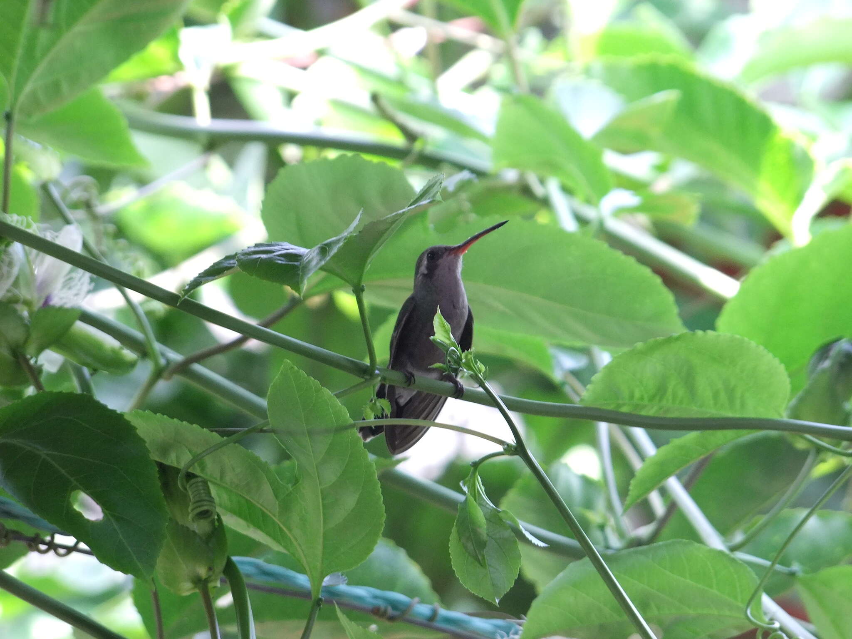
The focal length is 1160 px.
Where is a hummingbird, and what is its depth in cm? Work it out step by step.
Position in the image: (419, 344)
Opposite edges: (392, 453), (479, 232)
Apparent span = √((479 − 392)² + (453 − 232)²) = 238 px
True span ≈ 8.4 cm
Distance = focal length × true span ÷ apparent span = 1160 × 8.4 ÷ 238 = 40.9 cm
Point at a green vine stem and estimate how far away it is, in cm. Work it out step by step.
Position in the image: (394, 375)
Opposite edges: (0, 232), (847, 440)
Apparent span = √((847 − 0)² + (440 − 232)²) = 872 px
True span ≈ 25.3 cm
Distance = focal length × true span ÷ apparent span = 1160 × 25.3 ÷ 872 = 33.7 cm
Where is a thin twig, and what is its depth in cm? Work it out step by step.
Position in the image: (231, 343)
Opposite edges: (163, 377), (300, 300)
Apparent span = √((300 − 163)² + (377 − 300)²) = 157 px
True span ≈ 5.3 cm
Distance = focal length × true span ÷ apparent span = 1160 × 5.3 ÷ 157 = 39.2 cm
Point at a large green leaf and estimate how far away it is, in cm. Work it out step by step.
Position in the image: (533, 286)
Opposite edges: (321, 283), (677, 311)
Apparent span = √((677 − 321)² + (311 − 283)²) = 357 px
True span ≈ 12.9 cm
Distance = focal length × true span ÷ apparent span = 1160 × 12.9 ÷ 357 = 41.9 cm
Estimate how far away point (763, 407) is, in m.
0.383
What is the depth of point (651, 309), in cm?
42.3
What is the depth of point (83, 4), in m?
0.406
